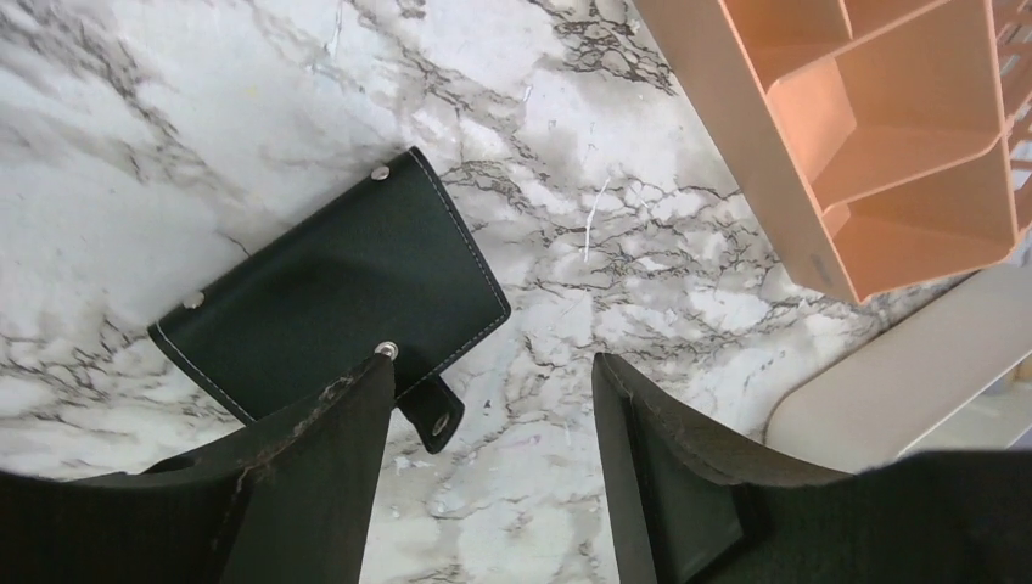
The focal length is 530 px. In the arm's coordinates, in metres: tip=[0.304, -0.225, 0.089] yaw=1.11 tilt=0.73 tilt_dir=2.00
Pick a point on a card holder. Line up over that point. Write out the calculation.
Card holder: pixel (374, 280)
Going straight down, the gripper lands at: (421, 303)
Gap right in the picture ≈ -0.017 m
Gap up in the picture ≈ 0.012 m
Picture right, in the arm's axes = (cos(yaw), sin(yaw)) = (cos(1.11), sin(1.11)) = (0.445, 0.896)
Picture up, in the arm's axes = (-sin(yaw), cos(yaw)) = (-0.896, 0.445)
Move = gap right * picture right + gap up * picture up = -0.017 * (0.445, 0.896) + 0.012 * (-0.896, 0.445) = (-0.018, -0.010) m
Target = tip + move = (0.304, -0.225) + (-0.018, -0.010) = (0.286, -0.235) m
Distance to move = sqrt((-0.018)^2 + (-0.010)^2) = 0.021 m
Lined up to begin with (within 0.02 m)? 0.021 >= 0.02, so no
